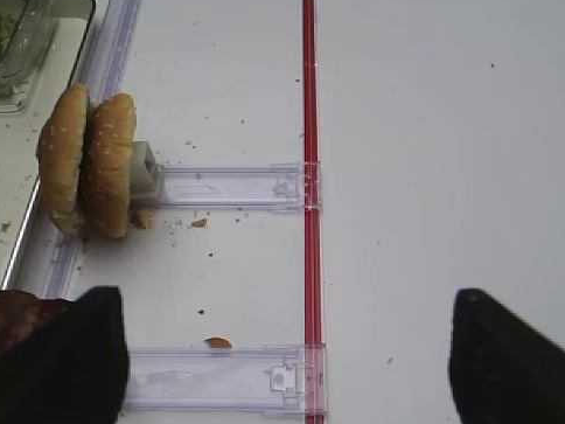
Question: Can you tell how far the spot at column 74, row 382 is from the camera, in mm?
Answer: 96 mm

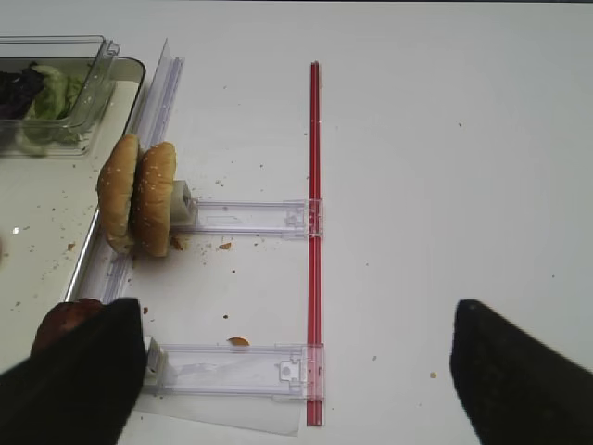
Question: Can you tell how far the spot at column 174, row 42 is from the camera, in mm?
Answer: 572 mm

